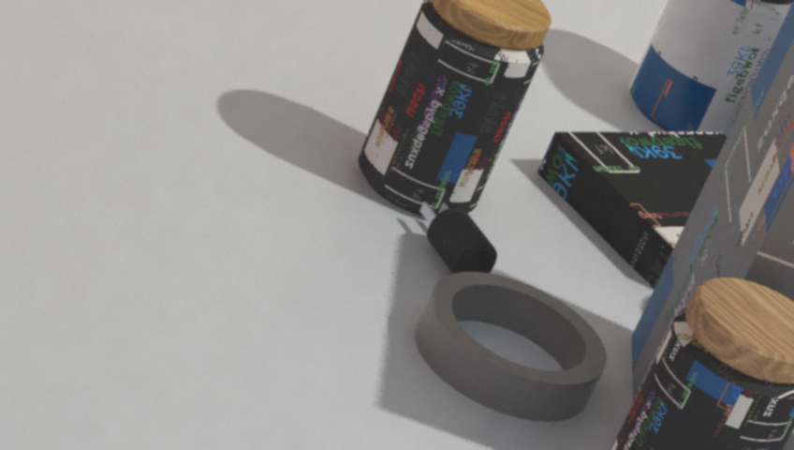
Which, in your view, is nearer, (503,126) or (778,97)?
(778,97)

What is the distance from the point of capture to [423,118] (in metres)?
1.59

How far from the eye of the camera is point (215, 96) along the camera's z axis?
5.426 feet

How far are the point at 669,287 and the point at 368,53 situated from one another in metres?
0.33

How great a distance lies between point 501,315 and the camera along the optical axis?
60.64 inches

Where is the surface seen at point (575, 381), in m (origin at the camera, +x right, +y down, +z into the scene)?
(0.092, 0.080, 1.473)

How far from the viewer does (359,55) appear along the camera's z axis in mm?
1772

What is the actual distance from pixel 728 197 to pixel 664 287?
3.65 inches

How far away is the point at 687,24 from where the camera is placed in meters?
1.81

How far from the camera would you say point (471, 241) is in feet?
5.12

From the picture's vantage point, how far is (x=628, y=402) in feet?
5.00

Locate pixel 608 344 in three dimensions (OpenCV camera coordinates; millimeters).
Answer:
(116, 65, 1571)

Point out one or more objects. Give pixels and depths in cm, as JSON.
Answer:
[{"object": "jar", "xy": [452, 101], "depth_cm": 157.9}, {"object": "charger", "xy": [459, 240], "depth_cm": 156.2}]

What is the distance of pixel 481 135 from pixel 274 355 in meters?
0.22

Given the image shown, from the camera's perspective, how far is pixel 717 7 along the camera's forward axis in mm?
1798

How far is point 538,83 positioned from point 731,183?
0.37 m

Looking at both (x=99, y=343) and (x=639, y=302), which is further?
(x=639, y=302)
